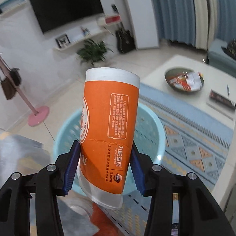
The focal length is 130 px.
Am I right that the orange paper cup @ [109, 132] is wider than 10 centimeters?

nope

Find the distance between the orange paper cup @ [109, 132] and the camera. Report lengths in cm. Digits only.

9.1

